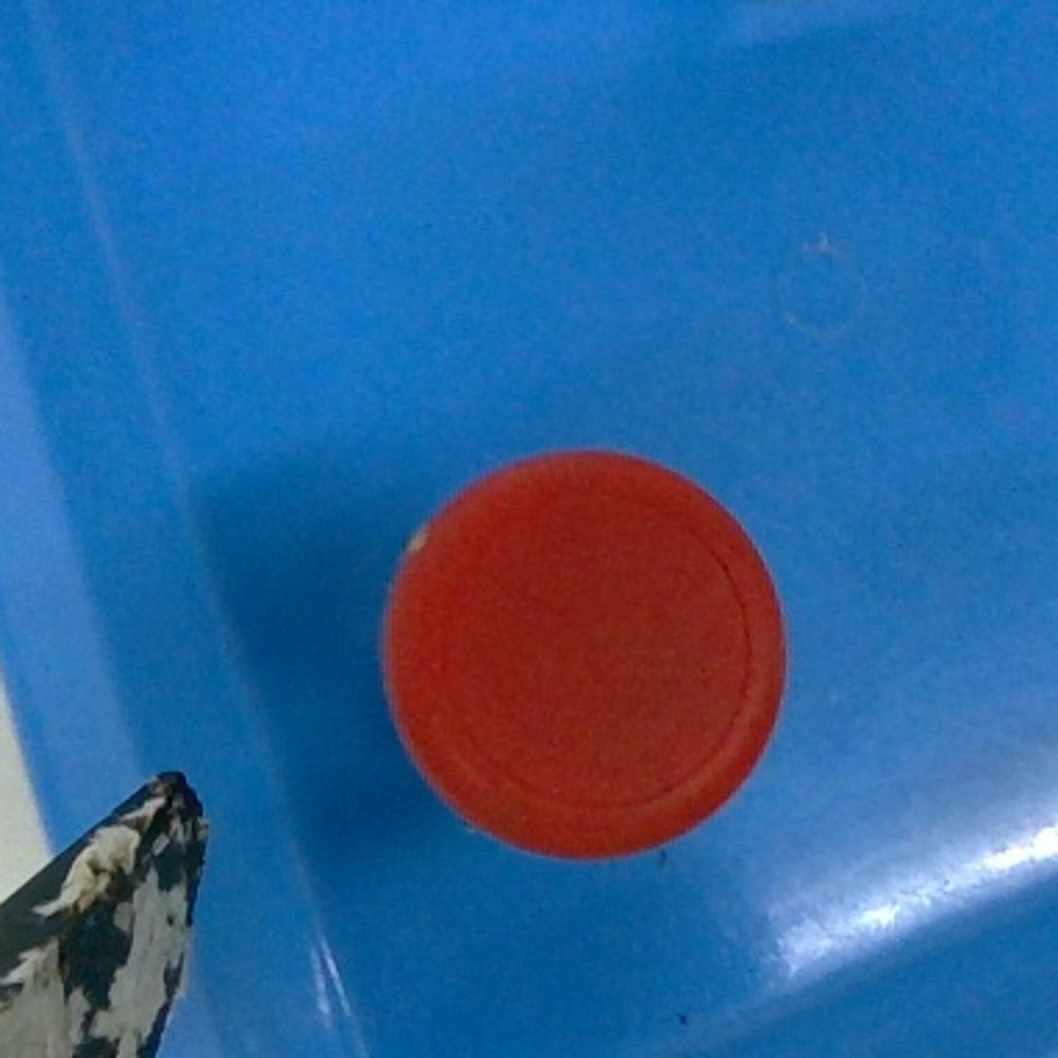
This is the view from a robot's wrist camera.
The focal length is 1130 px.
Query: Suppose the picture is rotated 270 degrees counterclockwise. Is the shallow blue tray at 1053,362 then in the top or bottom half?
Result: Bottom.
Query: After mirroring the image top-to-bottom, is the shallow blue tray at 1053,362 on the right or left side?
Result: Right.
